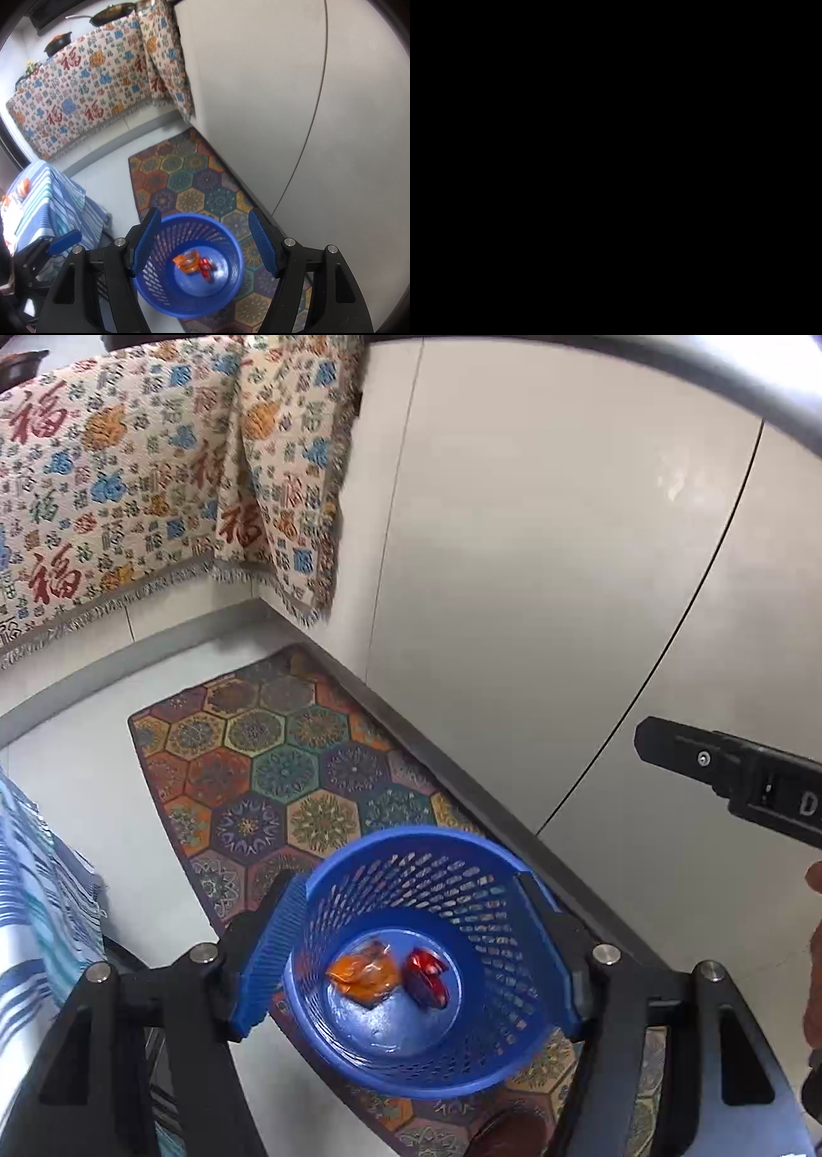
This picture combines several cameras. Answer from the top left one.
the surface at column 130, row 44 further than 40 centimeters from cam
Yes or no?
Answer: Yes.
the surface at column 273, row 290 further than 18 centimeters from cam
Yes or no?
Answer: Yes.
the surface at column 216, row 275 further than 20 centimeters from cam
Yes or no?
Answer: Yes.
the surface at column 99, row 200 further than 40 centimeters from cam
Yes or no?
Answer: Yes.
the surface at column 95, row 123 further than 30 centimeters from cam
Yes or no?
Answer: Yes.
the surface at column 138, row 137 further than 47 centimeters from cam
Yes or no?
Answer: Yes.
